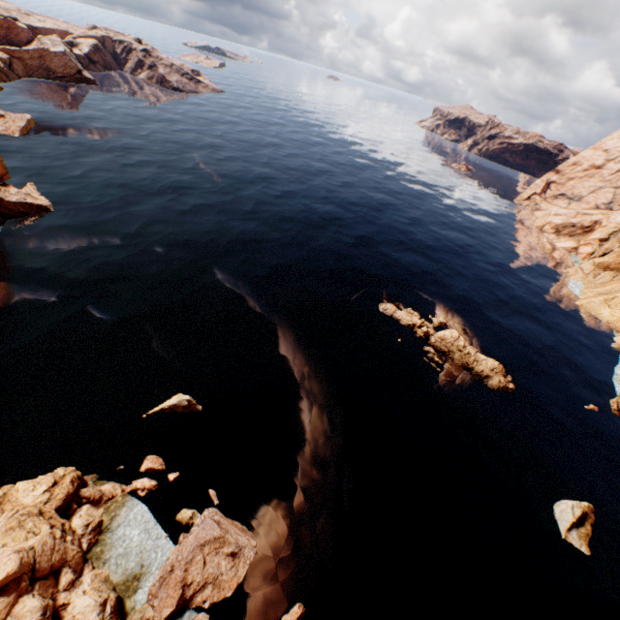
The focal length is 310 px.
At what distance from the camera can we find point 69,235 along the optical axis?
3888 cm

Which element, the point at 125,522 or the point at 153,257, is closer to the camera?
the point at 125,522

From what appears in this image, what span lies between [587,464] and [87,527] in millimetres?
41697

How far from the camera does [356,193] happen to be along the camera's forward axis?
7388cm

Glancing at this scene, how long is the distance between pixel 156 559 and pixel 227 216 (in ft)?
148

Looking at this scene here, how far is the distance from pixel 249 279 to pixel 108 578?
3006 centimetres

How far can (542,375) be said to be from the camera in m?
38.6

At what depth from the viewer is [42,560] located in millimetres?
14398

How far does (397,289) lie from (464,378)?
633 inches

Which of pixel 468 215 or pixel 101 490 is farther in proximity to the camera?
pixel 468 215

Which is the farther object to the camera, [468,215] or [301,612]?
[468,215]

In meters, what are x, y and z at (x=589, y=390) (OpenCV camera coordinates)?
(34.60, 10.01, 38.38)

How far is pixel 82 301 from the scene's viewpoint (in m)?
31.6

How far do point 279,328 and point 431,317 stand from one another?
21760 mm

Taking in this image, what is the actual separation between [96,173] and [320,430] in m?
56.4

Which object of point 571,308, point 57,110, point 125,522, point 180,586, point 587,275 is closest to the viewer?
point 180,586

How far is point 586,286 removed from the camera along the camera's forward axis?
6012 cm

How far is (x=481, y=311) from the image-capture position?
153ft

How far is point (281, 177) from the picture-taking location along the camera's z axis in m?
70.6

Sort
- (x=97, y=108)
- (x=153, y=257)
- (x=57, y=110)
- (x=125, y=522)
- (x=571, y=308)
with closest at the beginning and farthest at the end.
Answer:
(x=125, y=522) → (x=153, y=257) → (x=571, y=308) → (x=57, y=110) → (x=97, y=108)

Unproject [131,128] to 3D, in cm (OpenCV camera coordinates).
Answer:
(-4238, -4307, 7350)

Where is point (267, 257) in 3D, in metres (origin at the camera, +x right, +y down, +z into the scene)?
(-6.13, -7.67, 45.06)

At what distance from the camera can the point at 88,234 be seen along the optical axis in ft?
131
